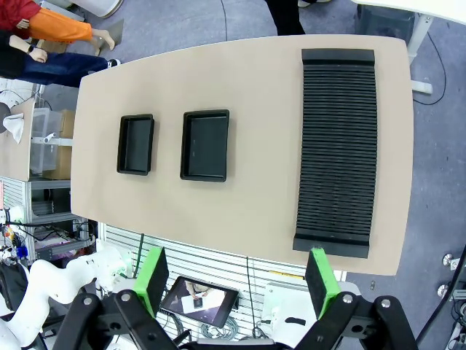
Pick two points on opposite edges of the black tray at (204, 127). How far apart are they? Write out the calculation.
Real span ≈ 12.7 cm
Opposite edges: (182, 144), (227, 146)
Span in pixels = √((227 − 182)² + (146 − 144)²) = 45 px
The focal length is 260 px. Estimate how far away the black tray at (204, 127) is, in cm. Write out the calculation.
Distance from the camera = focal length × real span ÷ span in pixels = 260 × 12.7 ÷ 45 = 73.4 cm
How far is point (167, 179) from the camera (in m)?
0.771
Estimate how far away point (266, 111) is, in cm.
64.8
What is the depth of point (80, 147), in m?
0.941
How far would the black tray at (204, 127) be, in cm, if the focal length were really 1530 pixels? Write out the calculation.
Distance from the camera = focal length × real span ÷ span in pixels = 1530 × 12.7 ÷ 45 = 431.8 cm
